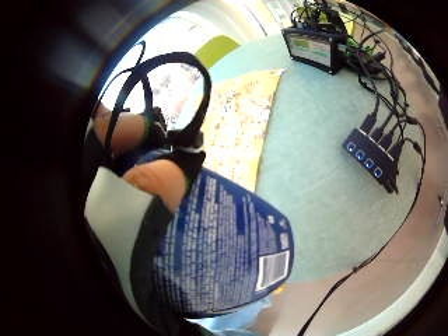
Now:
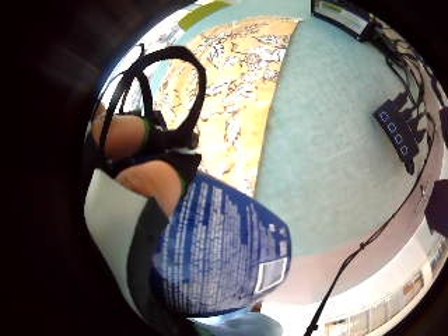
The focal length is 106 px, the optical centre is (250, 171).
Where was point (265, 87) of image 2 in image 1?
[256, 142]
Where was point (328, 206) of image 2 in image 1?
[311, 233]
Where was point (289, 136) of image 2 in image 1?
[272, 177]
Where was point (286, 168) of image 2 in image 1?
[272, 201]
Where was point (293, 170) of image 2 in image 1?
[277, 202]
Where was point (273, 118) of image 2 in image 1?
[262, 164]
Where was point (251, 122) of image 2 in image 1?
[248, 168]
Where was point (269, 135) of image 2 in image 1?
[259, 177]
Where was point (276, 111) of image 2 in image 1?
[264, 159]
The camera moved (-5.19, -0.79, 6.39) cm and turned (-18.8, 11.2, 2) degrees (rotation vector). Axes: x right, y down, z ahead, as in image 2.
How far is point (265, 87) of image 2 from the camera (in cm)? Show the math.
Same point in image 1: (256, 142)
Lens distortion: too large to triangulate
Estimated depth ≈ 12.3 cm
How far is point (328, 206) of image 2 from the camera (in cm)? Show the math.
Same point in image 1: (311, 233)
Lens distortion: too large to triangulate
Estimated depth ≈ 14.9 cm
